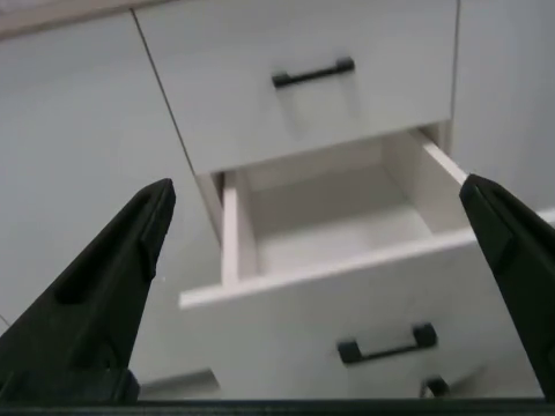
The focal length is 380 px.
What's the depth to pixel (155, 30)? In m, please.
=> approx. 0.431m
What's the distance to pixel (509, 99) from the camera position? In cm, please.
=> approx. 52.3cm
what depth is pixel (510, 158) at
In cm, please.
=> approx. 57.5cm
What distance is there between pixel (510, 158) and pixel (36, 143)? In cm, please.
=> approx. 66.8cm
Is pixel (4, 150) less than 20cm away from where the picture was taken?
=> no
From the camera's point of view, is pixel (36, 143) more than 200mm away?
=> yes
